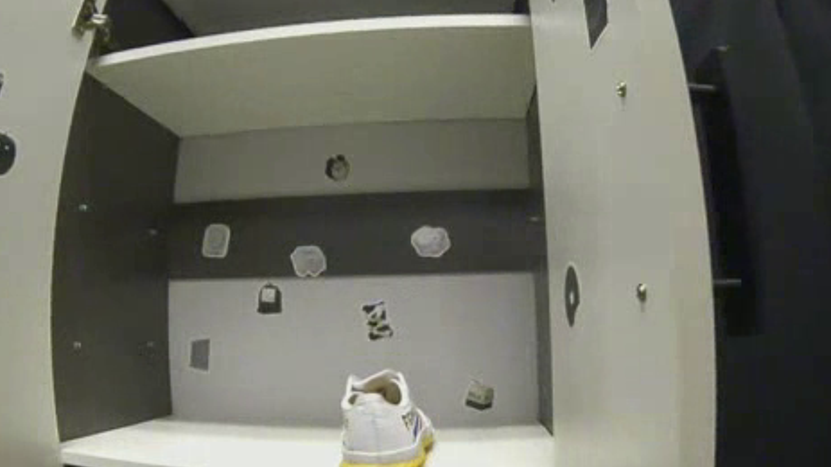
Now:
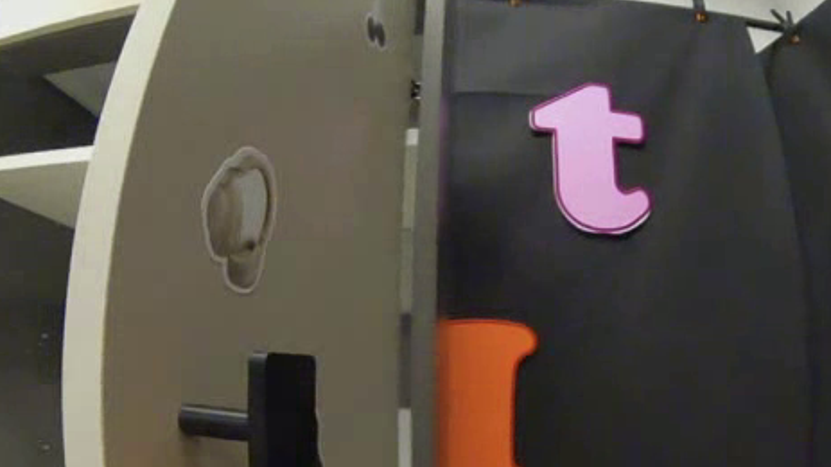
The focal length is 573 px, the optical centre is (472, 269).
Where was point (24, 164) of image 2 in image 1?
[174, 50]
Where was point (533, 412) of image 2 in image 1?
hidden
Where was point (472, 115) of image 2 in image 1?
hidden
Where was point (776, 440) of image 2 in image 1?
[813, 318]
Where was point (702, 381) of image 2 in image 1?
[747, 264]
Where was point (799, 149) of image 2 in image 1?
[811, 75]
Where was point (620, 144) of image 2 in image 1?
hidden
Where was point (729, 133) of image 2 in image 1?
[751, 59]
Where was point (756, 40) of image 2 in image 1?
out of view
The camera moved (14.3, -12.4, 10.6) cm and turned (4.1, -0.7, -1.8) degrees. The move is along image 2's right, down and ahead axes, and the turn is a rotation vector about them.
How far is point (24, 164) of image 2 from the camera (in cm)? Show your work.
Match in image 1: (174, 50)
Lens distortion: too large to triangulate
Estimated depth: about 43.9 cm
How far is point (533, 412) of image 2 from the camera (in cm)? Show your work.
Match in image 1: hidden, so can't triangulate
Estimated depth: about 81.2 cm
